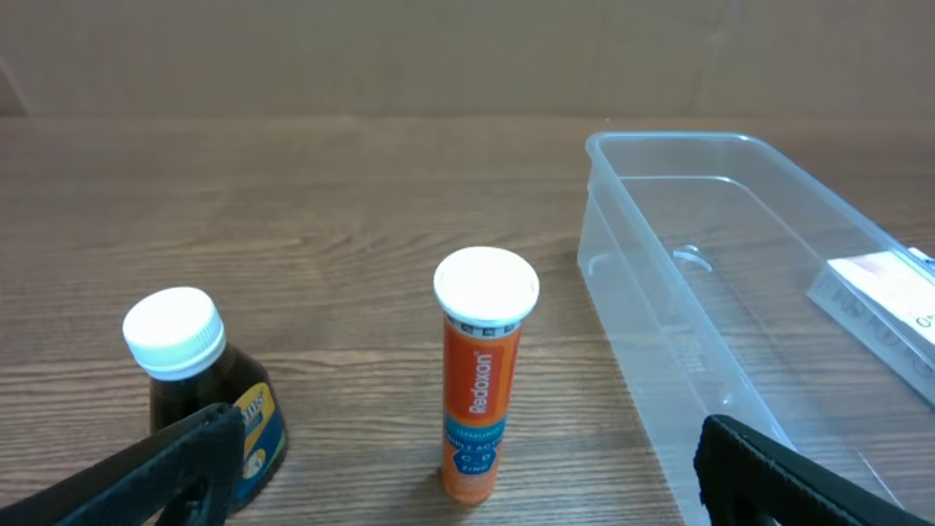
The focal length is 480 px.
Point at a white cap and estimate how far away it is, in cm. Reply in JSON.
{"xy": [173, 328], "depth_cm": 16.5}
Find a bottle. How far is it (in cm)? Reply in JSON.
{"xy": [202, 373], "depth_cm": 17.5}
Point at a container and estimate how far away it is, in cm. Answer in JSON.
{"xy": [716, 231], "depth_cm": 37.1}
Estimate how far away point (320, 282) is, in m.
0.35
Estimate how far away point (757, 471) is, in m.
0.08
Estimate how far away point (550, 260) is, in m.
0.38
